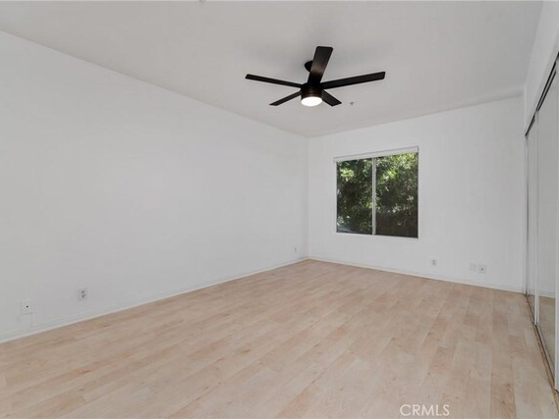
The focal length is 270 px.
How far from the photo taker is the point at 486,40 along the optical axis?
252 cm

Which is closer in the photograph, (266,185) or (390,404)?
(390,404)

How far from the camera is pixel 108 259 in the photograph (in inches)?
114

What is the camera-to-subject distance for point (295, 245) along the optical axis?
5666 mm

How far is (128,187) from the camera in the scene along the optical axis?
10.0 ft

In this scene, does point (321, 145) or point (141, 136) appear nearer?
point (141, 136)

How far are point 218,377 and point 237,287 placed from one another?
6.80 ft

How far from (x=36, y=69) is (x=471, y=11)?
12.1 feet

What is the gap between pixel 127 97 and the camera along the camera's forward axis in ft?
9.98

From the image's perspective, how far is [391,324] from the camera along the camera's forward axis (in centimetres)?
275

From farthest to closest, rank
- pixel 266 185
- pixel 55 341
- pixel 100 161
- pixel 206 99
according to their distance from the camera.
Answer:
pixel 266 185 > pixel 206 99 > pixel 100 161 > pixel 55 341

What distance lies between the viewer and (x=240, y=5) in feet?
6.58

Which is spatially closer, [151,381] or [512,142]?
[151,381]

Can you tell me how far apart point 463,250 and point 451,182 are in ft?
3.41

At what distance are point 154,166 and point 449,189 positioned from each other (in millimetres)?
4257

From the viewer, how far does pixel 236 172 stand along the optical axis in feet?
14.4

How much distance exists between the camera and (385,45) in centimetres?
257

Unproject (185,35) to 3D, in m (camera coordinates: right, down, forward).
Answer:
(-0.83, -1.51, 2.34)

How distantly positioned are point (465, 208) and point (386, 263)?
1482 millimetres

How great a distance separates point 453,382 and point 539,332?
136 cm

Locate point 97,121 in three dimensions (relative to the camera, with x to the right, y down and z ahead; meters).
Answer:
(-1.93, -0.94, 2.80)

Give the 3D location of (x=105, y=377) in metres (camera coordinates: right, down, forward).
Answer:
(-1.19, 1.14, 1.81)

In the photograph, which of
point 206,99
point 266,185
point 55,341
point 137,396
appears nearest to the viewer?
point 137,396
